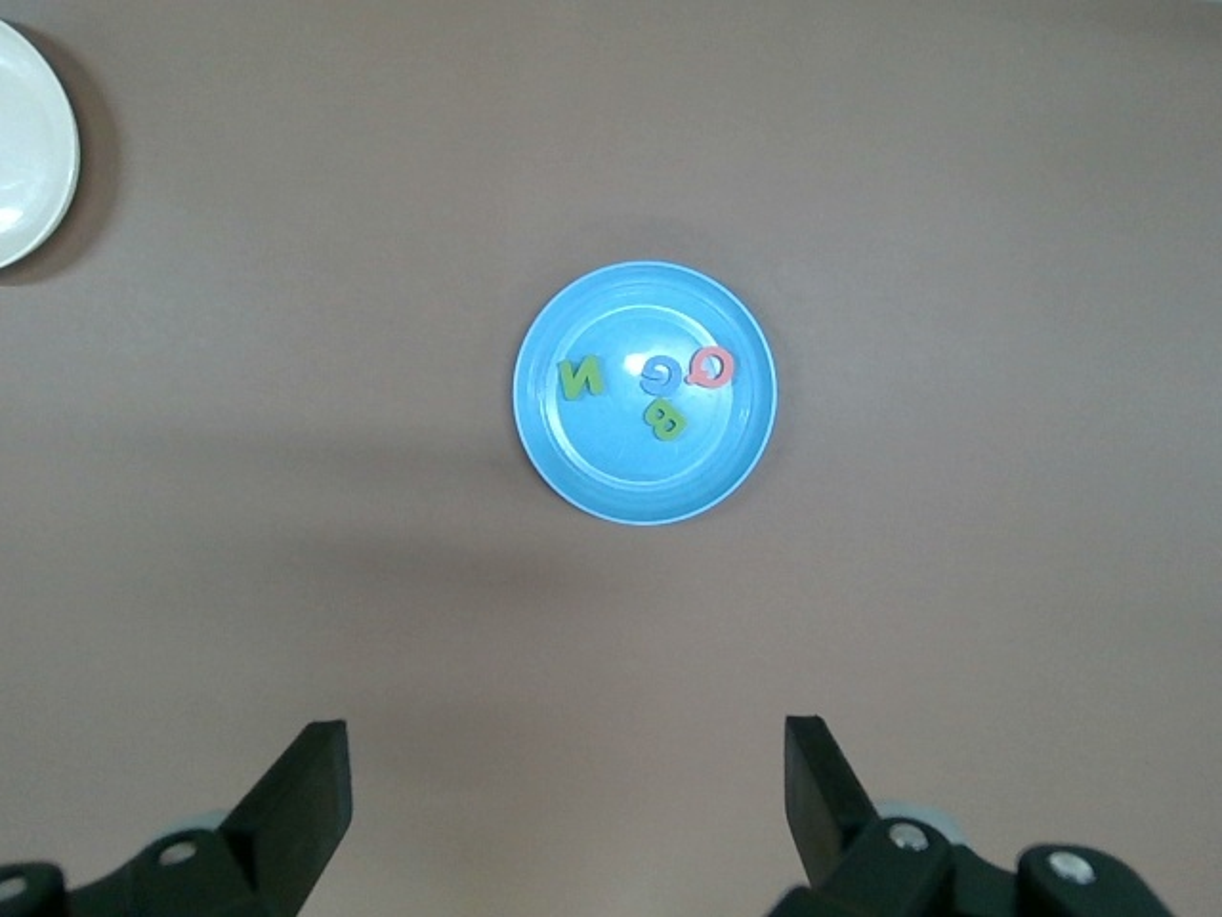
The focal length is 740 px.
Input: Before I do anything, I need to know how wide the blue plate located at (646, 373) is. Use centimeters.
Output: Somewhere near 19.8 cm.
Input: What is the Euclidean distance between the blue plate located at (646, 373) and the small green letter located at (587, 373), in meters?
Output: roughly 0.046 m
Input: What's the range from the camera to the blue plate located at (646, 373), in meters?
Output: 0.571 m.
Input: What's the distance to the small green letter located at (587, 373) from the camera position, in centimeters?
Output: I'd say 57.2 cm.
